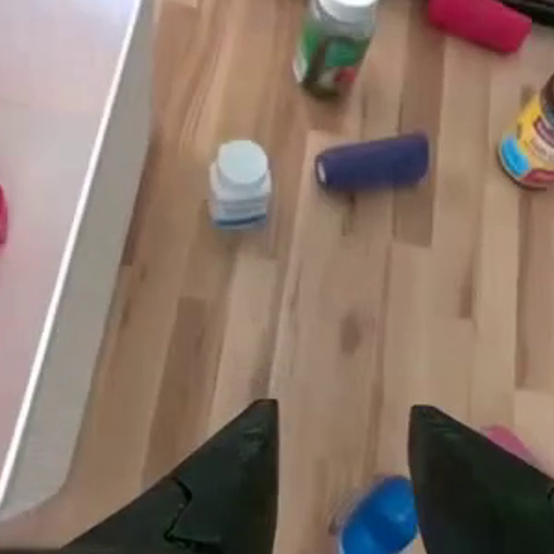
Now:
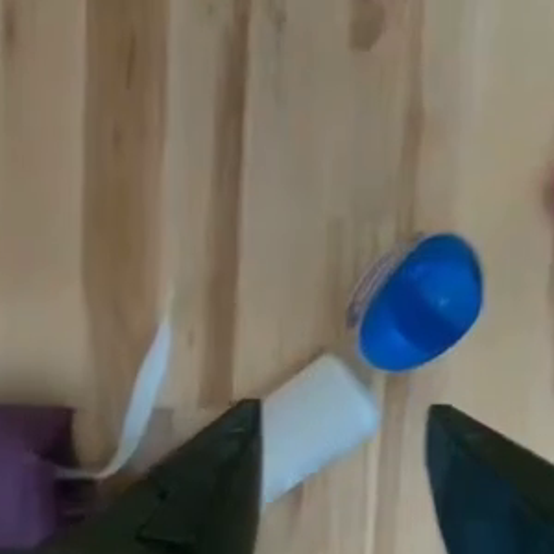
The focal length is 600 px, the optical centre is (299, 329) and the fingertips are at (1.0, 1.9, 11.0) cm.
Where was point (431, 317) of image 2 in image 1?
[391, 528]
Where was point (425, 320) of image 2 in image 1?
[387, 529]
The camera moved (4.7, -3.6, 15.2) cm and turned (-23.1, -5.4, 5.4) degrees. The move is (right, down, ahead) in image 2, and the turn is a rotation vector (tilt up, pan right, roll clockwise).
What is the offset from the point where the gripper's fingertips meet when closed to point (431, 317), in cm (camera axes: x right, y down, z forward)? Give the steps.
Match in image 1: (391, 528)
Lens distortion: small
With the camera's turn undone = (391, 528) rotated by (23.1, 5.4, -5.4) degrees = (452, 269)
Parallax in y = 269 - 317 = -48 px
Pixels from centre = 269 - 329 = -60 px
Depth = (focal length · move down - pixels from centre · move ahead) / parallax = (600 · (-3.6) - (-60) · 15.2) / (-48) = (-2160 - (-912)) / (-48) = -1248 / (-48) = 26.0 cm
Right of the camera = (x - centre x) · depth / focal length = (431 - 299) · 26.0 / 600 = 5.7 cm
Down from the camera = (y - centre y) · depth / focal length = (317 - 329) · 26.0 / 600 = -0.5 cm
From the fingertips = (right, down, depth) - fingertips = (5.7, -0.5, 26.0) - (1.0, 1.9, 11.0) = (4.7, -2.4, 15.0) cm
Between the fingers? no
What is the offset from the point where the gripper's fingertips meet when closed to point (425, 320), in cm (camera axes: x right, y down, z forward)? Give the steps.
Match in image 1: (387, 529)
Lens distortion: small
With the camera's turn undone = (387, 529) rotated by (23.1, 5.4, -5.4) degrees = (448, 270)
Parallax in y = 270 - 320 = -50 px
Pixels from centre = 270 - 329 = -59 px
Depth = (focal length · move down - pixels from centre · move ahead) / parallax = (600 · (-3.6) - (-59) · 15.2) / (-50) = (-2160 - (-896.8)) / (-50) = -1263.2 / (-50) = 25.3 cm
Right of the camera = (x - centre x) · depth / focal length = (425 - 299) · 25.3 / 600 = 5.3 cm
Down from the camera = (y - centre y) · depth / focal length = (320 - 329) · 25.3 / 600 = -0.4 cm
From the fingertips = (right, down, depth) - fingertips = (5.3, -0.4, 25.3) - (1.0, 1.9, 11.0) = (4.3, -2.3, 14.3) cm
Between the fingers? no
